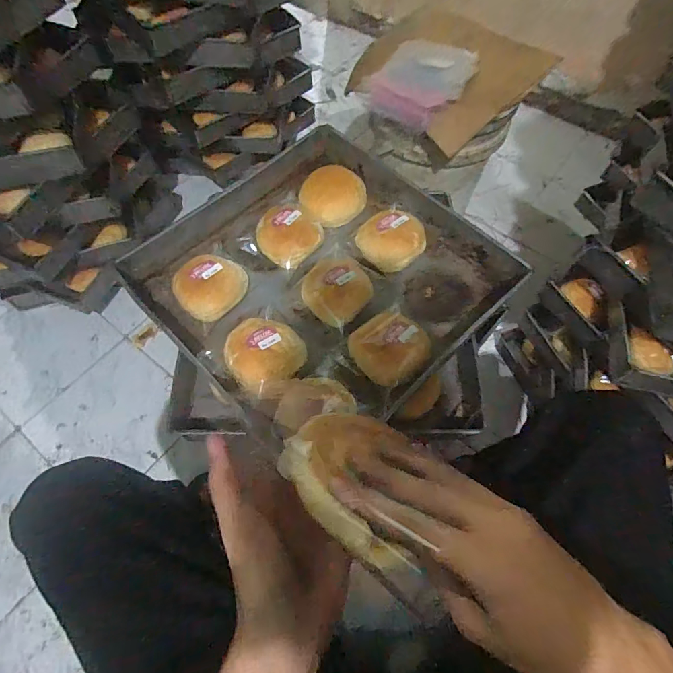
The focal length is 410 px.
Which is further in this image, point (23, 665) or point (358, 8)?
point (358, 8)

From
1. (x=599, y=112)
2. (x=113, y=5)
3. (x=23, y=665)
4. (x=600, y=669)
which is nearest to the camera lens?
(x=600, y=669)

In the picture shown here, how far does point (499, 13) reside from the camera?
1248 mm

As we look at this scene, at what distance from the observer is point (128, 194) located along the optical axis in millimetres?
927

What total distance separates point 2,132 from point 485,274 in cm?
82.5

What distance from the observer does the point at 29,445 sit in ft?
2.860

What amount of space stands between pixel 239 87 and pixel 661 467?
1.110 meters

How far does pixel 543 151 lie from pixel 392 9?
72.9 cm

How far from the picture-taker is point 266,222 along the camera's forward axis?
604 millimetres

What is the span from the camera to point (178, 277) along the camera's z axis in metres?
0.551

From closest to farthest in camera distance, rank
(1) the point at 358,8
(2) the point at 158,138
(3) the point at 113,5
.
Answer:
1. (3) the point at 113,5
2. (2) the point at 158,138
3. (1) the point at 358,8

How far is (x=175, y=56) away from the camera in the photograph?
35.74 inches

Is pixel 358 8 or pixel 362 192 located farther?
pixel 358 8

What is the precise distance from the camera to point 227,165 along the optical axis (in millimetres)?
1138

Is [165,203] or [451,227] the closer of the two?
[451,227]

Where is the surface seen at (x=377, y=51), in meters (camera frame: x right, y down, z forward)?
(0.086, -0.602, 0.861)

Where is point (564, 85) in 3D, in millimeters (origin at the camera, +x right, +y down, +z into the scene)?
(703, -772, 1255)

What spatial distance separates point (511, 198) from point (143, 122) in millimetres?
986

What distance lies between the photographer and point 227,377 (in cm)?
51.6

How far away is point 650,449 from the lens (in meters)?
0.442

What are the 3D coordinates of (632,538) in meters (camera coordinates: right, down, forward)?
(0.301, 0.205, 0.414)

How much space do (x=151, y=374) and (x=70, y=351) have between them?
0.203m

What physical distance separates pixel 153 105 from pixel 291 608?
1.083 m
